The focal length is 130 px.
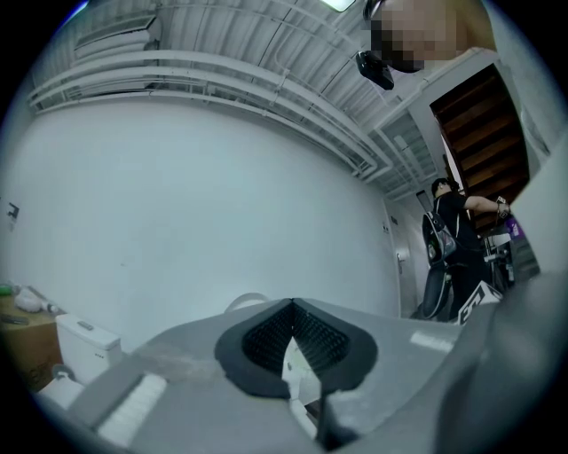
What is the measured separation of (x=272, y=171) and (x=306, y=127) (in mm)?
878

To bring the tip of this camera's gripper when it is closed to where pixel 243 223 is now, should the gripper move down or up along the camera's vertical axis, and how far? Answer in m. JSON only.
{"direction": "up", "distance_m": 0.093}

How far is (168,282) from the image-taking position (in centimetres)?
49.2

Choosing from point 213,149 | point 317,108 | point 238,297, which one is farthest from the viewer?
point 317,108

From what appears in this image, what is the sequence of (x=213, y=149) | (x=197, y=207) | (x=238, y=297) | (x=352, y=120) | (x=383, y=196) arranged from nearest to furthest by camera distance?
(x=238, y=297), (x=197, y=207), (x=213, y=149), (x=352, y=120), (x=383, y=196)

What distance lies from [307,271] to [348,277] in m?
0.432

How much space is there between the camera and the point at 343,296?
95.4cm

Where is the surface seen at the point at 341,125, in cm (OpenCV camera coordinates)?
(58.2, -113.9, 117.0)

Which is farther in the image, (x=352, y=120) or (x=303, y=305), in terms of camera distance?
(x=352, y=120)

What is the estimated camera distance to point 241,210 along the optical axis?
2.601 ft

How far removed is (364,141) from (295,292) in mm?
1679

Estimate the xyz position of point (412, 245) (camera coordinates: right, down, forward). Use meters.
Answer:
(2.731, 0.320, 2.292)

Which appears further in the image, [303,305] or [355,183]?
[355,183]

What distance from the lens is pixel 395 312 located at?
128.3 cm

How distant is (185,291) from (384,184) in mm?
3019

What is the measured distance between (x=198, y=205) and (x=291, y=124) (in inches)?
45.56

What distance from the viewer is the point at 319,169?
4.403ft

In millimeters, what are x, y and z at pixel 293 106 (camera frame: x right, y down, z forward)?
(55, -1141, 970)

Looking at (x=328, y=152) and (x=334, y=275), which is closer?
(x=334, y=275)

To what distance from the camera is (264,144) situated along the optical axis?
1076mm

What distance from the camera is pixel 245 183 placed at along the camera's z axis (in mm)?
866

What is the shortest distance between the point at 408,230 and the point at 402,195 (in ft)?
2.912

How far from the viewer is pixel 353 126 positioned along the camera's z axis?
108.7 centimetres

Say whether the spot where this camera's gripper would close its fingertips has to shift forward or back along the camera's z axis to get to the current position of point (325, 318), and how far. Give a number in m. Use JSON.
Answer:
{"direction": "back", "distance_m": 0.038}

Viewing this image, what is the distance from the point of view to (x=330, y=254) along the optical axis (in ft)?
3.343

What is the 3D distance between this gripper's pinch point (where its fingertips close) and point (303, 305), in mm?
18

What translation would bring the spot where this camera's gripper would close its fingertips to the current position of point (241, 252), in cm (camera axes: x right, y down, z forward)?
(-26.0, 6.8, 60.5)
